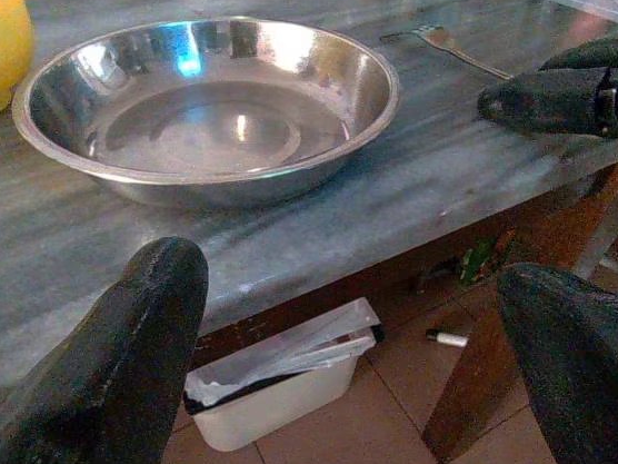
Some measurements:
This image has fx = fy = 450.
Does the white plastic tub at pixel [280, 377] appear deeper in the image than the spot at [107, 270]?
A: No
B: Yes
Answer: B
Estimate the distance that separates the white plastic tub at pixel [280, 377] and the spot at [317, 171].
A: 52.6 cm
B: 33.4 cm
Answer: A
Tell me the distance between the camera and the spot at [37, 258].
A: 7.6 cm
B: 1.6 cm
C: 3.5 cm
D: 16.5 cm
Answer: D
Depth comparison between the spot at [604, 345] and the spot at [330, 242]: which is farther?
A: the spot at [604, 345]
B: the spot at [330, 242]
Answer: B
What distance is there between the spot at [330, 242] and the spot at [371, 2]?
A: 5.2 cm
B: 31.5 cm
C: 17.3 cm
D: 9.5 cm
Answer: B
